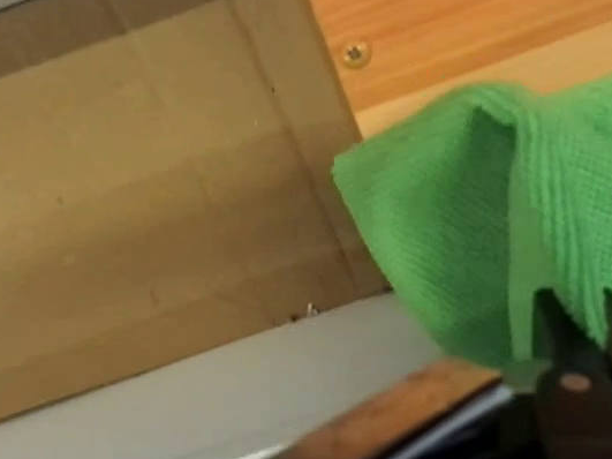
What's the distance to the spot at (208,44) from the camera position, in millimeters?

310

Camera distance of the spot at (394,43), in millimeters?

218

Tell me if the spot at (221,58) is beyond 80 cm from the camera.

Nope

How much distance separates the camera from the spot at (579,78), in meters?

0.216

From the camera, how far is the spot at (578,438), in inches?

4.0

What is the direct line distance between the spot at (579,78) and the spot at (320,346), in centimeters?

14.7

